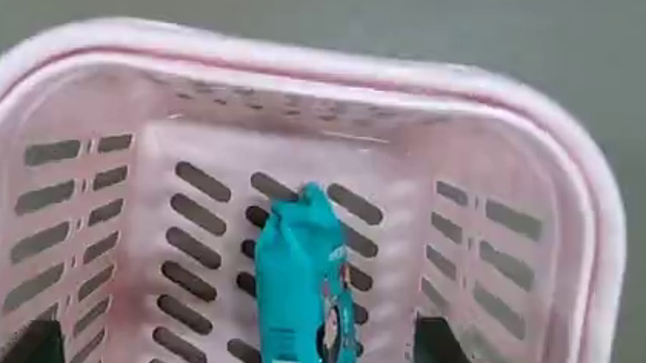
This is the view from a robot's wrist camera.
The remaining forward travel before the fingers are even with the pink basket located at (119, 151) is 132 mm.
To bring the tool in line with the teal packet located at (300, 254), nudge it right.
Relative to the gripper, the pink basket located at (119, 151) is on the left.
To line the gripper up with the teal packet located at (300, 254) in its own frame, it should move 19 mm right and 23 mm down.
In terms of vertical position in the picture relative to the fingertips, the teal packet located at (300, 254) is further up.
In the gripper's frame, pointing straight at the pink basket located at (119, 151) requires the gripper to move up.
